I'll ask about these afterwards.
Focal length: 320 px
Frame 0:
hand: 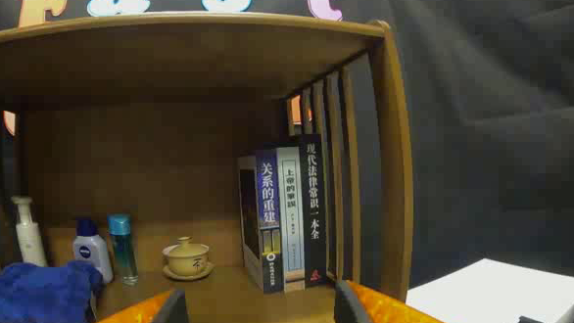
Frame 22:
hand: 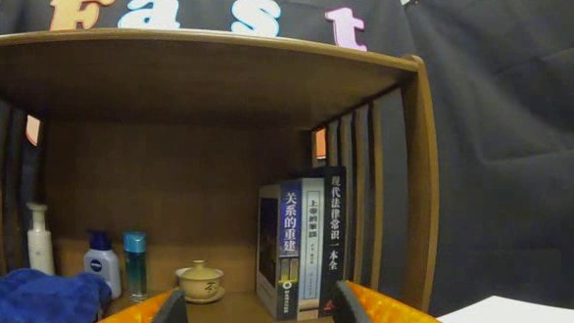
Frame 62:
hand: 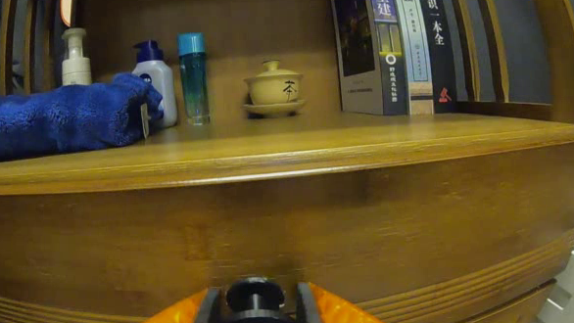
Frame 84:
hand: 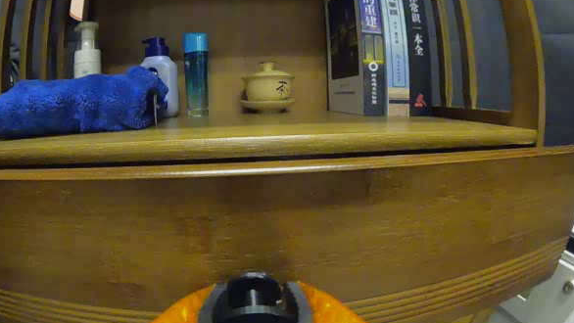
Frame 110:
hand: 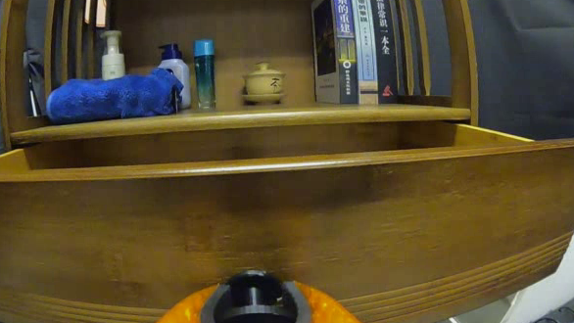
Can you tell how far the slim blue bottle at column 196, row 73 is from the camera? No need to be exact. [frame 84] The camera is 44 centimetres from the slim blue bottle at column 196, row 73.
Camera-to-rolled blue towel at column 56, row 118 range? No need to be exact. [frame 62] Somewhere near 19 centimetres.
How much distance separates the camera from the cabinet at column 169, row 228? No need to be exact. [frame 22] Roughly 55 centimetres from the viewpoint.
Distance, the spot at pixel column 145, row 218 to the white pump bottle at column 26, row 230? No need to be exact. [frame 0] About 23 centimetres apart.
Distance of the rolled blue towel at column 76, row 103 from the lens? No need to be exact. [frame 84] Its depth is about 23 centimetres.
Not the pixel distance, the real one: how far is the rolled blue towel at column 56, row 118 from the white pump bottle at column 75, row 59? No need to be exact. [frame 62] Roughly 24 centimetres in a straight line.
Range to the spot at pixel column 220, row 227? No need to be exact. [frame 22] I'd say 59 centimetres.
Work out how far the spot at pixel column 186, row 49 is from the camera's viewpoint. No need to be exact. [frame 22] It's about 28 centimetres away.
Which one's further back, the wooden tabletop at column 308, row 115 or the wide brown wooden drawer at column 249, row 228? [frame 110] Looks like the wooden tabletop.
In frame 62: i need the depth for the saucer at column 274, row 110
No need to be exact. 42 centimetres or so.
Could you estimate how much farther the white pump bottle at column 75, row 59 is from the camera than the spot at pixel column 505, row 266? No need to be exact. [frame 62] It's 18 centimetres farther away.
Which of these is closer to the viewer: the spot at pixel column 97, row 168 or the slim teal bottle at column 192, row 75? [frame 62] The spot at pixel column 97, row 168 is closest.
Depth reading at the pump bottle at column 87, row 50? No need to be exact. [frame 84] I'd estimate 39 centimetres.
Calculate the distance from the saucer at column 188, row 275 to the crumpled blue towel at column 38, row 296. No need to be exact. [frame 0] About 26 centimetres.
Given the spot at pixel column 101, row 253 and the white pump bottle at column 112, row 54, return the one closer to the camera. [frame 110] the spot at pixel column 101, row 253
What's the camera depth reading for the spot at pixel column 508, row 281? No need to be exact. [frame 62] The spot at pixel column 508, row 281 sits about 17 centimetres away.
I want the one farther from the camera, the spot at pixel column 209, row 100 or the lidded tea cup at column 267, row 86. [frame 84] The spot at pixel column 209, row 100 is further.
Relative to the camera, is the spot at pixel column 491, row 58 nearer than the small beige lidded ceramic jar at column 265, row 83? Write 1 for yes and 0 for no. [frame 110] 0
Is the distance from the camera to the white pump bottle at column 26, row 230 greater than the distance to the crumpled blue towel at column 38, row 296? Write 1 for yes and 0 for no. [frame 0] 1
